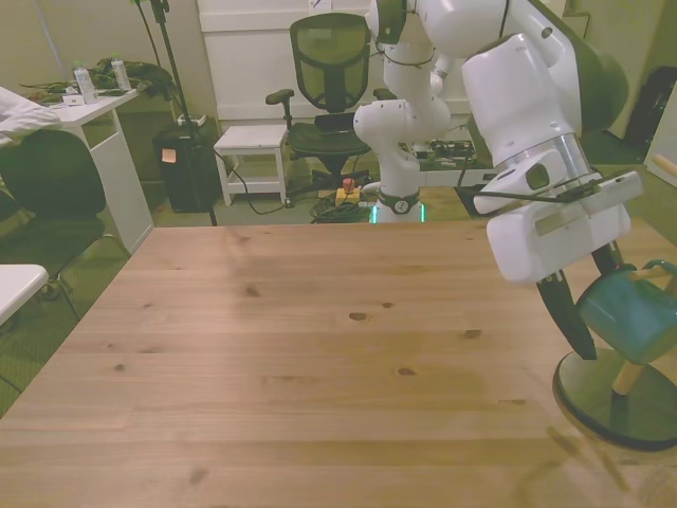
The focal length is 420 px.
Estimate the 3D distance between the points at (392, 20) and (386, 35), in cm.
3.2
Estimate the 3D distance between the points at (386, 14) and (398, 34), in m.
0.042
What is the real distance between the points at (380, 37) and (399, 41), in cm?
3.8
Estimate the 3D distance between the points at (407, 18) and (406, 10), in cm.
1.4
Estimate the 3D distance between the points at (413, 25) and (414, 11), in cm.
3.5
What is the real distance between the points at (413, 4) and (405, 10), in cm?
2.3
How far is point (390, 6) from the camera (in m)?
0.740
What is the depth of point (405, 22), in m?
0.759
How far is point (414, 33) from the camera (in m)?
0.779
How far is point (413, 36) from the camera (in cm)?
78.6
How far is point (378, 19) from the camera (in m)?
0.764
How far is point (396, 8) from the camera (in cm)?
73.7
